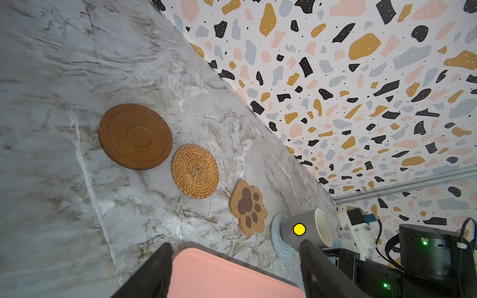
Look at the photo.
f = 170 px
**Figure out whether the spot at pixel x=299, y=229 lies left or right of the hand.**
right

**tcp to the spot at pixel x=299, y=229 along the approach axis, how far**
roughly 225 millimetres

